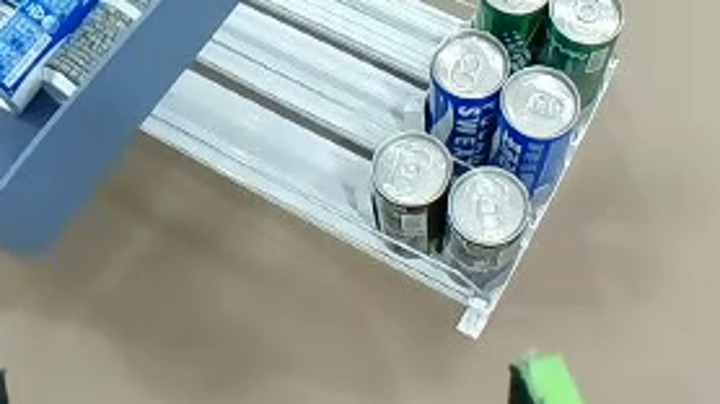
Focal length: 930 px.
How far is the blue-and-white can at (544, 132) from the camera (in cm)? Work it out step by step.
Real size ≈ 4.9 cm
Edge pixels: (498, 125), (573, 137)
Apparent size = √((573 - 498)² + (137 - 125)²) = 76 px
Distance = focal length × real size / apparent size = 930 × 4.9 / 76 = 60.0 cm
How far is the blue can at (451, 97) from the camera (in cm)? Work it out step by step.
Real size ≈ 4.6 cm
Edge pixels: (427, 92), (495, 108)
Apparent size = √((495 - 427)² + (108 - 92)²) = 70 px
Distance = focal length × real size / apparent size = 930 × 4.6 / 70 = 61.1 cm
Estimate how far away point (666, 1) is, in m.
0.756
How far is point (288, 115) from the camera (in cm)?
75.5
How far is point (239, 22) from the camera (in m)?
0.797
